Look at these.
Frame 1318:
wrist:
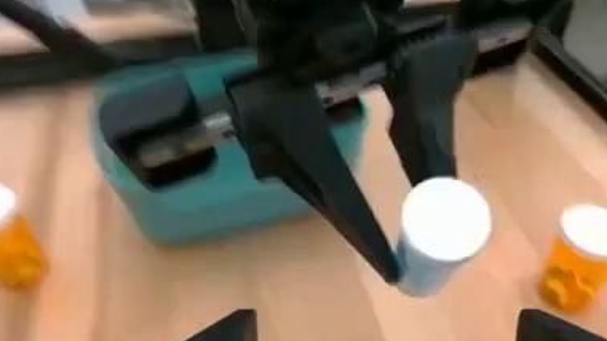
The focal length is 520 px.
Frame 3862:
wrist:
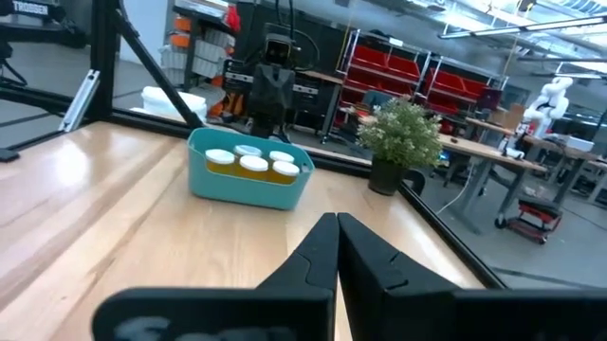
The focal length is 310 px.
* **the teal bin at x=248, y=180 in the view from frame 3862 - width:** 18 cm
